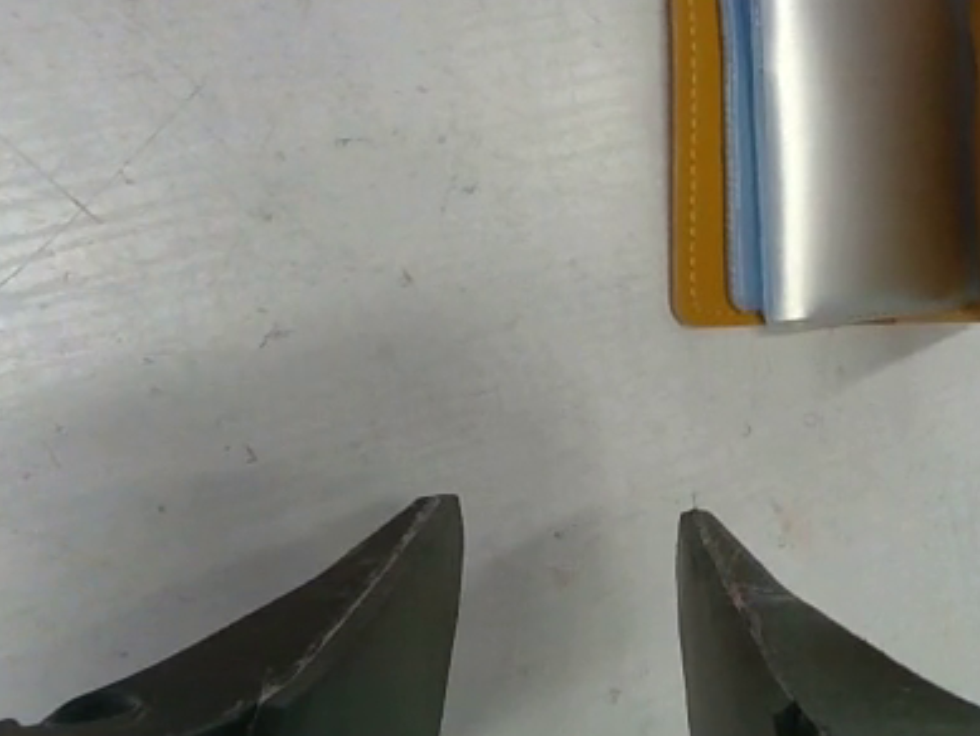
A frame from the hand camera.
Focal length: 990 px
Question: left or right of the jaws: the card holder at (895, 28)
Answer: I'm going with right.

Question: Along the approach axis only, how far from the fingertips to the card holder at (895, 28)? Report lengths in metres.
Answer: About 0.111 metres along the axis.

